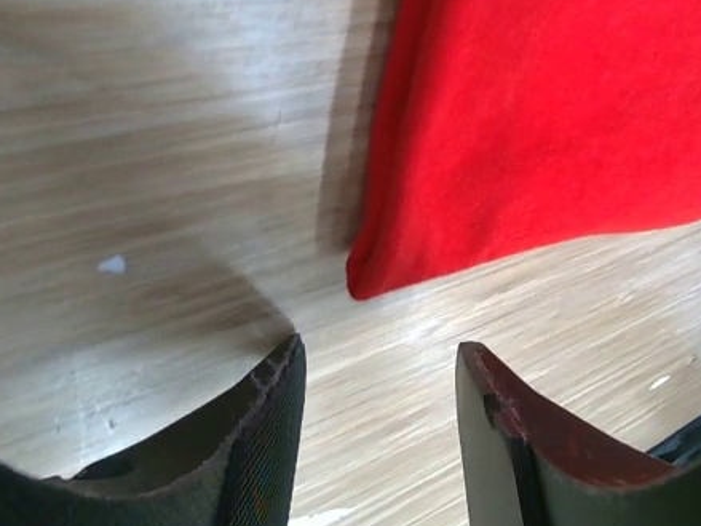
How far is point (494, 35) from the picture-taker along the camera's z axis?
11.7 centimetres

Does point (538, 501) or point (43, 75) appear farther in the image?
point (43, 75)

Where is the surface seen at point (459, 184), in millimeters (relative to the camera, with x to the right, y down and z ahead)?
(24, -17, 137)

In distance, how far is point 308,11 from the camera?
105 millimetres

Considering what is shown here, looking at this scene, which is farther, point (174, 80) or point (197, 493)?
point (174, 80)

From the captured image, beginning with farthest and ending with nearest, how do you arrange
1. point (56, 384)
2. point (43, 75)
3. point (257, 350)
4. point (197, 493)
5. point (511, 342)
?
point (511, 342), point (257, 350), point (56, 384), point (43, 75), point (197, 493)

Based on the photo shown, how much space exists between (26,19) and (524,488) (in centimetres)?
8.7

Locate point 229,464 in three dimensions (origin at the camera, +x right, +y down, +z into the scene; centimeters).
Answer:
(-1.5, 2.4, 7.7)

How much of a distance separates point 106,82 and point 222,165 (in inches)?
0.96

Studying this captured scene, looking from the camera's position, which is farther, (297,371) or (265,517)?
(297,371)

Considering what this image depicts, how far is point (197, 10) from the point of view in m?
0.095

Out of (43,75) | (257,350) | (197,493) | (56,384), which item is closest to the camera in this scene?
(197,493)

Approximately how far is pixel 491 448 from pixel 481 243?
2.69 inches

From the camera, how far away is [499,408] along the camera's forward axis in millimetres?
96

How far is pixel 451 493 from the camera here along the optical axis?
0.852ft

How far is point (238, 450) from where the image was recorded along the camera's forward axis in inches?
3.24

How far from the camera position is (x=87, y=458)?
0.137m

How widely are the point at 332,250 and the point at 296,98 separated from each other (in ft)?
0.126

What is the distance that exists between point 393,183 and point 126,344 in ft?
0.202

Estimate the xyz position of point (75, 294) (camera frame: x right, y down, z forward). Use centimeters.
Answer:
(-4.8, 0.6, 11.3)

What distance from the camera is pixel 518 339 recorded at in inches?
8.40

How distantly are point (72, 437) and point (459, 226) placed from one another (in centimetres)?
9.4

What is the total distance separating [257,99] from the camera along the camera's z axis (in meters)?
0.109
